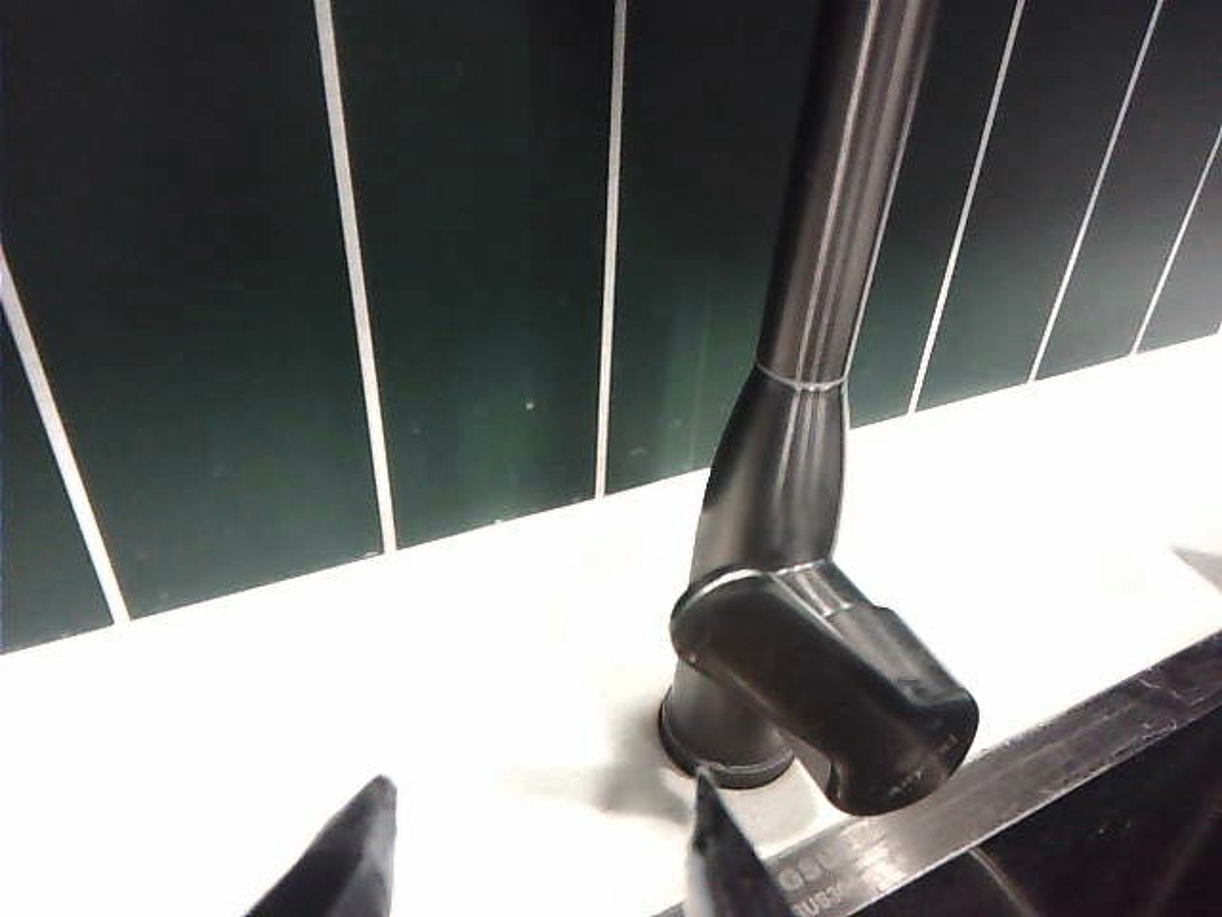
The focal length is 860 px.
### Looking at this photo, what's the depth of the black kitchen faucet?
The camera is 0.166 meters from the black kitchen faucet.

